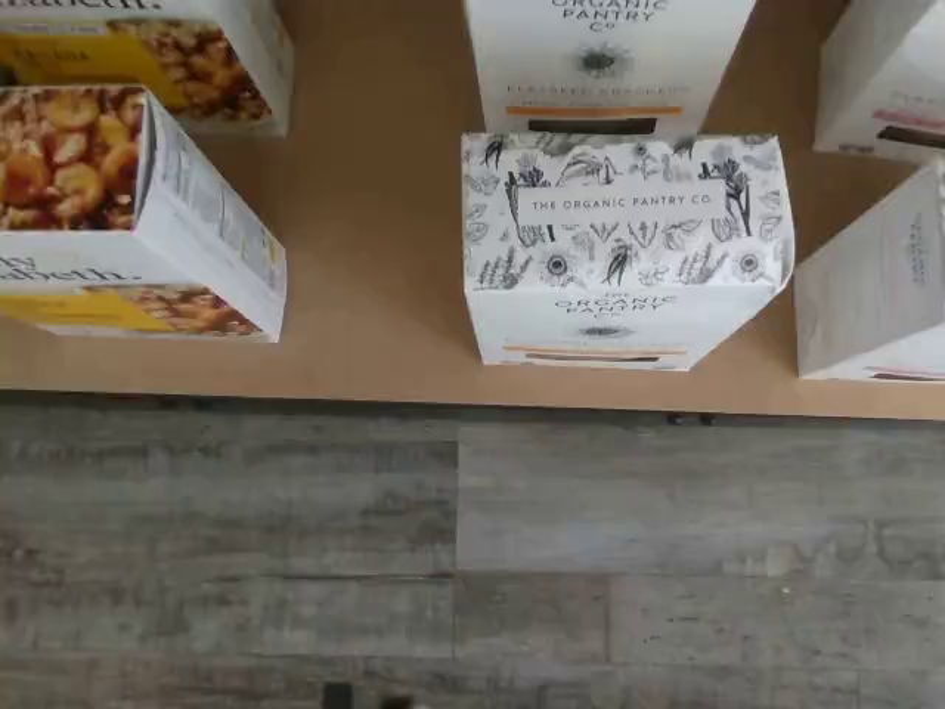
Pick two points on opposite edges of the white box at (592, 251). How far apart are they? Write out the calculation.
Physical span ≈ 12.2 cm
Opposite edges: (466, 250), (792, 254)
Apparent span = sqrt((792 - 466)^2 + (254 - 250)^2) = 326 px
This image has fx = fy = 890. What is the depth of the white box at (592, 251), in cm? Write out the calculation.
Depth = focal length * physical span / apparent span = 890 * 12.2 / 326 = 33.3 cm
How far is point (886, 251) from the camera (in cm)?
38.3
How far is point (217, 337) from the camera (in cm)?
50.3
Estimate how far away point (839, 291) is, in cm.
43.9
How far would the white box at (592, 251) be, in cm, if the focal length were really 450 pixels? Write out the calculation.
Depth = focal length * physical span / apparent span = 450 * 12.2 / 326 = 16.8 cm
